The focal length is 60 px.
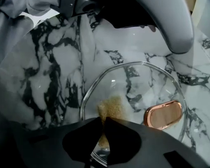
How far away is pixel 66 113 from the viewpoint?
9.4 cm

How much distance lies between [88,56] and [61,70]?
10.3 cm

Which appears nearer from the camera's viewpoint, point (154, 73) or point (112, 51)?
point (154, 73)

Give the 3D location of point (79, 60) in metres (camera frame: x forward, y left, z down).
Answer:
(0.128, 0.057, -0.053)

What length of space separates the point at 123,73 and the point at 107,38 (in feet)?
0.456

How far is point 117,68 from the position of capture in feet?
0.628

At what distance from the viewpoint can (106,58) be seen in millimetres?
217

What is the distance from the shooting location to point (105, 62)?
20.9 centimetres

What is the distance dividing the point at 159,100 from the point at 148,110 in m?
0.046

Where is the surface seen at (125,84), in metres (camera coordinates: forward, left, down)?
(0.164, -0.057, 0.002)

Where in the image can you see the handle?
(162, 115)

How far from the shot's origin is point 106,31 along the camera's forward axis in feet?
0.551

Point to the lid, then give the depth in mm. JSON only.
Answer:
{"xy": [143, 85], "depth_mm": 157}

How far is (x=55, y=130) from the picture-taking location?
44 millimetres

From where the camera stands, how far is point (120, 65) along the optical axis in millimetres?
194

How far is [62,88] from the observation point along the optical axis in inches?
3.42

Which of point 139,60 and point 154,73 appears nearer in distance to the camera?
point 154,73

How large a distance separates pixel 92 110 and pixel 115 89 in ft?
0.258

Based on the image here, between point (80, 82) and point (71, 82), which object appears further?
point (80, 82)
